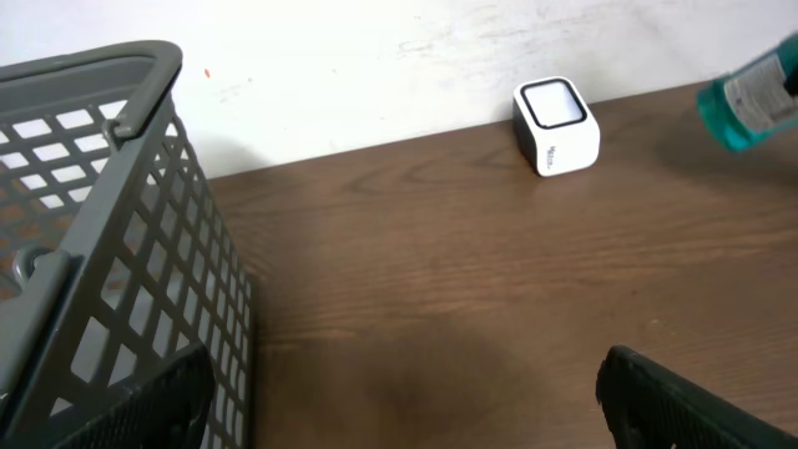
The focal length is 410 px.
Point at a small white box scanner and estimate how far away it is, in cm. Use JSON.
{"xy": [555, 125], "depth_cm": 53.5}
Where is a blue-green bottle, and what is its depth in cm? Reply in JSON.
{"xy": [749, 99], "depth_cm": 36.2}
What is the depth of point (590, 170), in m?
0.559
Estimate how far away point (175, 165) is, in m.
0.291
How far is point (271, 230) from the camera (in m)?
0.562
